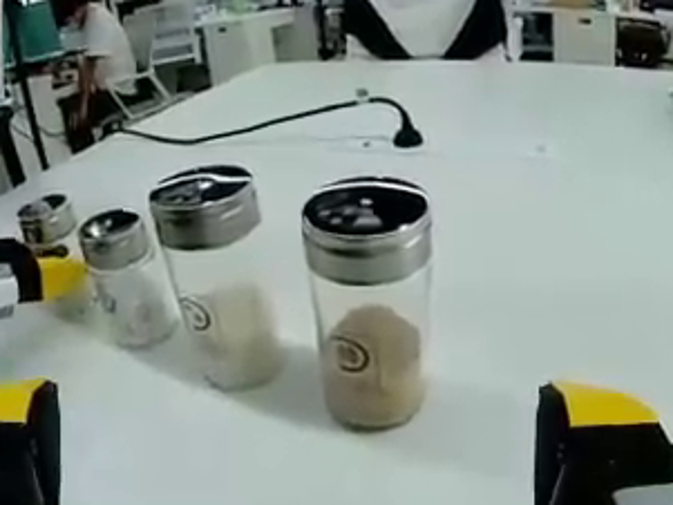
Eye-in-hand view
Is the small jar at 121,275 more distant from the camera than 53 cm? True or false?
false

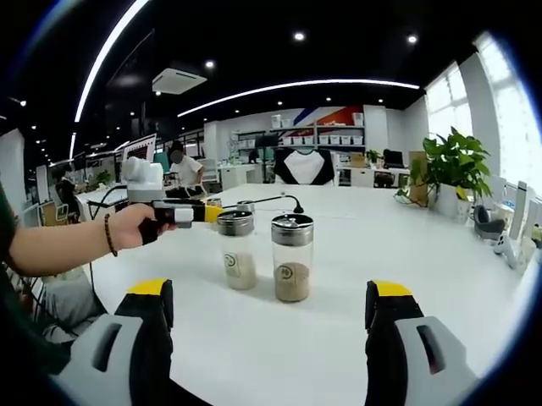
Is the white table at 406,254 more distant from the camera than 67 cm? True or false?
false

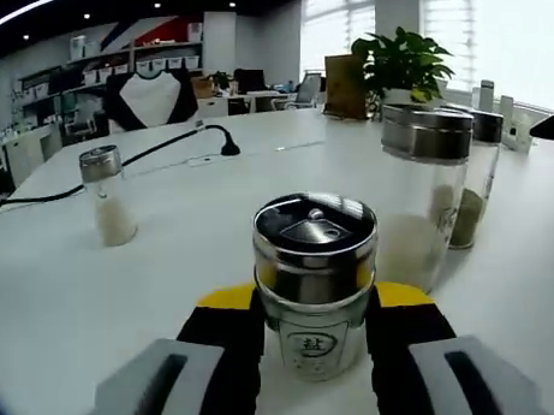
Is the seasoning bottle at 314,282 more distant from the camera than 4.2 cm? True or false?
true

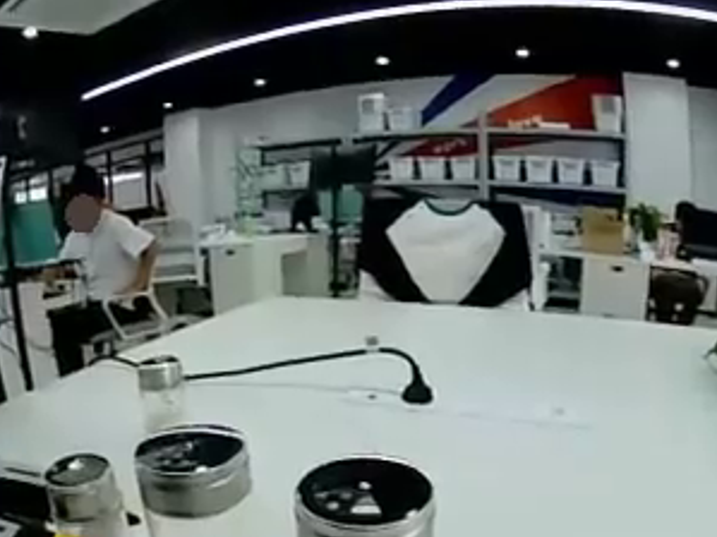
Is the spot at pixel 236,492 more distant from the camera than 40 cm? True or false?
false

